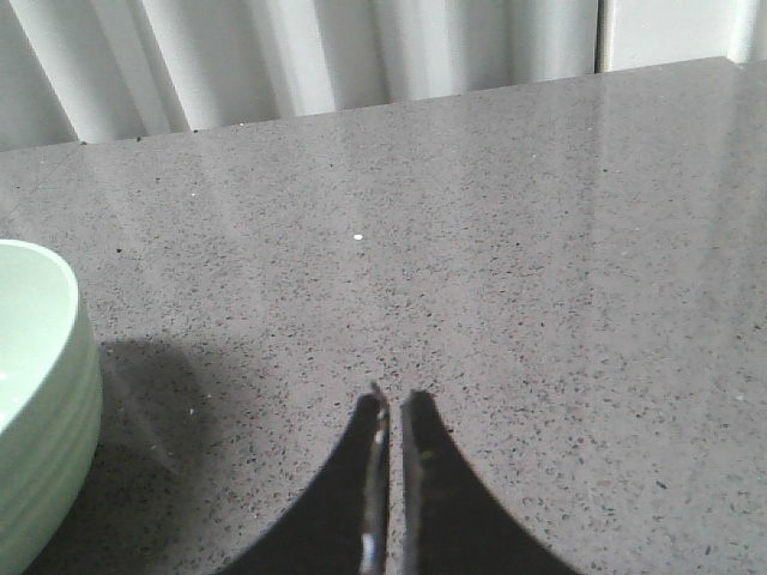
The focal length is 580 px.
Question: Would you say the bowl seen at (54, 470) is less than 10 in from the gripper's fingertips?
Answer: Yes

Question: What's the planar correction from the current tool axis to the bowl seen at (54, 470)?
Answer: 4.6 in left, then 2.6 in down

